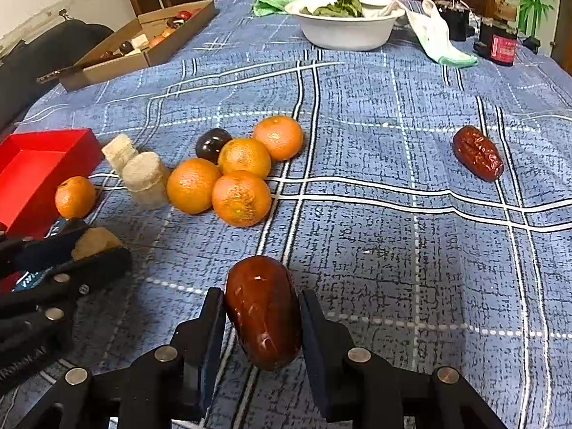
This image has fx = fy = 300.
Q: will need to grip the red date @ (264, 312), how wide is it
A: 2.6cm or so.
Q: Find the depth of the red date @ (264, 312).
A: Roughly 10.1cm from the viewpoint.
